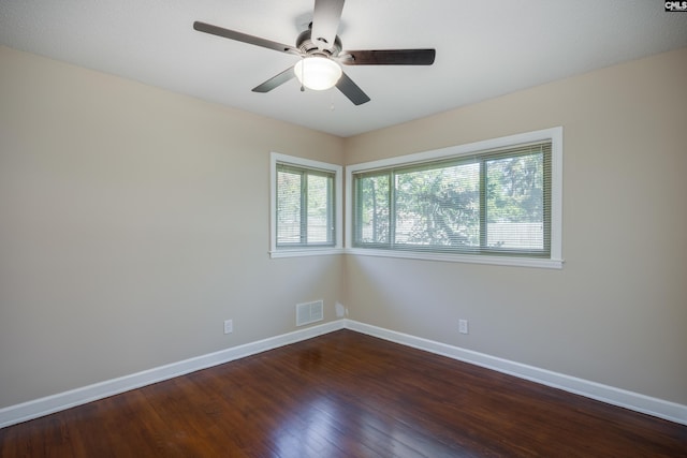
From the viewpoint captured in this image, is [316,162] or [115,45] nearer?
[115,45]

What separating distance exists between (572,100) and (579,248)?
3.89 ft

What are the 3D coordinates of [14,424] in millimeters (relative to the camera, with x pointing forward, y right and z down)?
(2213, -2190, 1300)

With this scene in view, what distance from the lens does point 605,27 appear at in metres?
2.01

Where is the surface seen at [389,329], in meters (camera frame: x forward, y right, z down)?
(3.96, 0.54, 1.20)

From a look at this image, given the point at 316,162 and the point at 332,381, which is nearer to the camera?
the point at 332,381

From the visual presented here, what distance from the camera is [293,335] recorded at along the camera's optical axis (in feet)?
12.6

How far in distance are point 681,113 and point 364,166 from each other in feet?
9.33

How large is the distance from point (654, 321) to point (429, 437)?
5.89 feet

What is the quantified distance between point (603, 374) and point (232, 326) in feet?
10.5

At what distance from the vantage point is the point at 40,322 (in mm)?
2346

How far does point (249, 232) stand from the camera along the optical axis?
3.49 meters

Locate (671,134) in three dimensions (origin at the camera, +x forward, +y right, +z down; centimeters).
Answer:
(228, 225, -65)

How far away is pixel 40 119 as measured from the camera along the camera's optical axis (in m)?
2.35

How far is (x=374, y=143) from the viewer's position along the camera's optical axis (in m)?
4.16

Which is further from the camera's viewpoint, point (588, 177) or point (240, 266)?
point (240, 266)

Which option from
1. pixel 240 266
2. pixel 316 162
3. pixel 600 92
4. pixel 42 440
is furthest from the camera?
pixel 316 162

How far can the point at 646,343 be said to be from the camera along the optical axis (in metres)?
2.38

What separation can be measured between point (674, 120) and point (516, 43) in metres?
1.23

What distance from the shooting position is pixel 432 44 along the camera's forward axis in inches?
86.3

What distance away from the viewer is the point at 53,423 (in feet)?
7.36

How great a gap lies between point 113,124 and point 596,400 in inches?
170

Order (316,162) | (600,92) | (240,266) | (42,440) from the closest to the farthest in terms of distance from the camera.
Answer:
(42,440)
(600,92)
(240,266)
(316,162)
